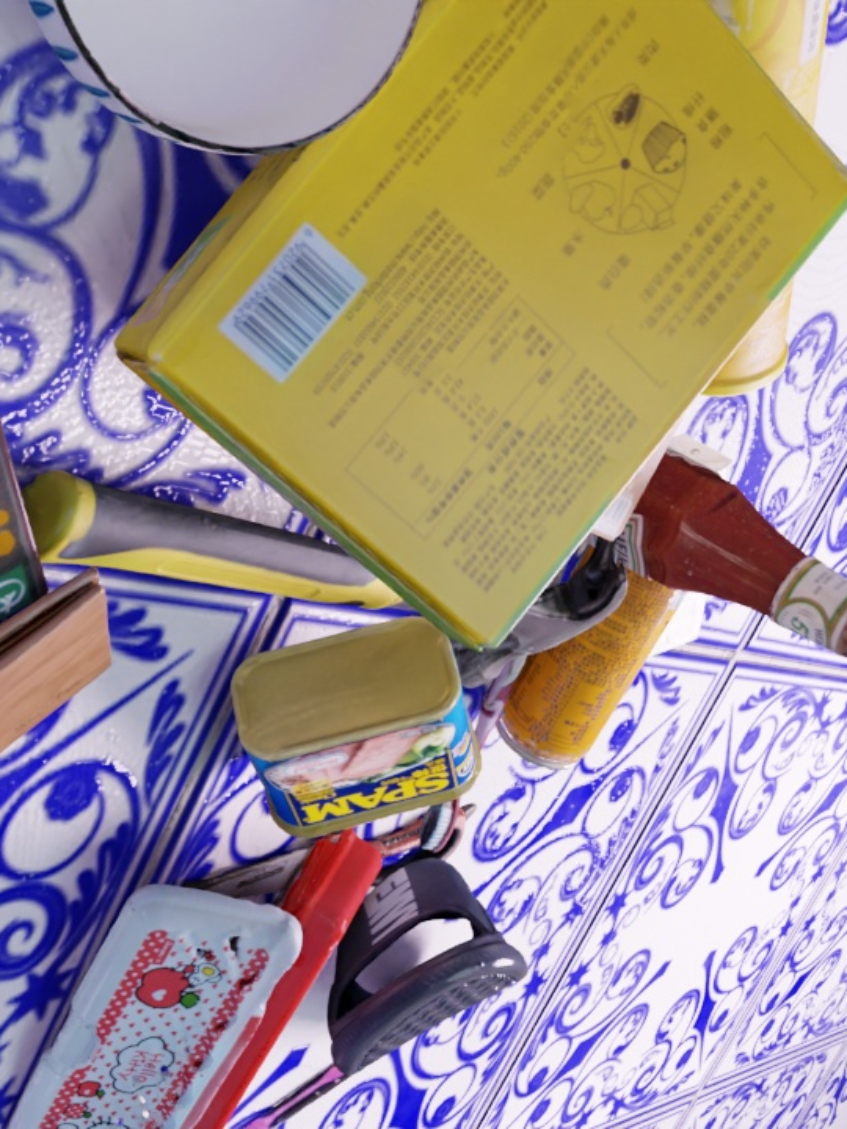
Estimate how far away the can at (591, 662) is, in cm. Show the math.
Endpoints: (638, 575), (524, 759)
True size ≈ 11.7 cm
Apparent size = √((638 - 524)² + (759 - 575)²) = 216 px
Focal length ≈ 1440 px
Depth = focal length × true size / apparent size = 1440 × 11.7 / 216 = 78.0 cm
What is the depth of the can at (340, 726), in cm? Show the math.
Endpoints: (245, 753), (465, 694)
True size ≈ 10.1 cm
Apparent size = √((465 - 245)² + (753 - 694)²) = 228 px
Depth = focal length × true size / apparent size = 1440 × 10.1 / 228 = 63.8 cm
